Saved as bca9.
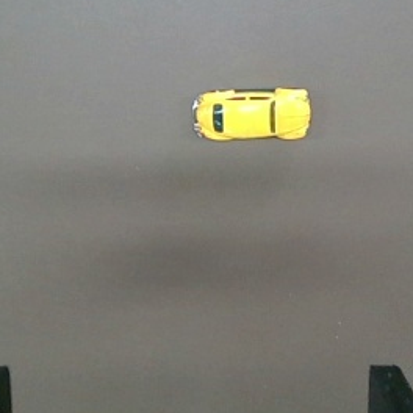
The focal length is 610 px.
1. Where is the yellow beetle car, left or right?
right
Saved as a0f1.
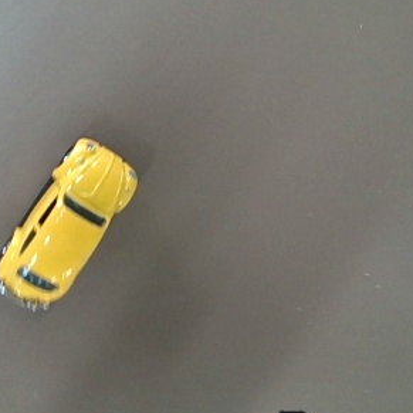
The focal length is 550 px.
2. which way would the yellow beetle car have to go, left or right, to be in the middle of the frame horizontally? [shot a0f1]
right
